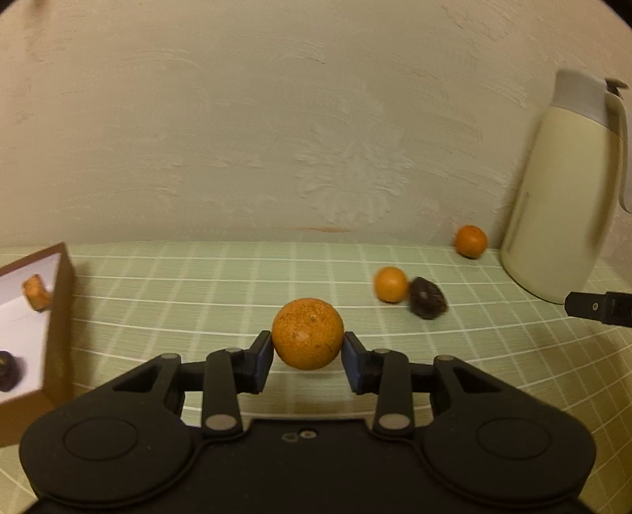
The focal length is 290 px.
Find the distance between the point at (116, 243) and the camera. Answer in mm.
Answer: 326 mm
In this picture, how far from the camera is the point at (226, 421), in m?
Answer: 0.061 m
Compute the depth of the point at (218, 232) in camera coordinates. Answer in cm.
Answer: 35.4 cm
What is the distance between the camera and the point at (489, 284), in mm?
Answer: 291 mm
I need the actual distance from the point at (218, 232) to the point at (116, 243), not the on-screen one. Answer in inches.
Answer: 5.6 in
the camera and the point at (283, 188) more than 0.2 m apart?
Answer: yes
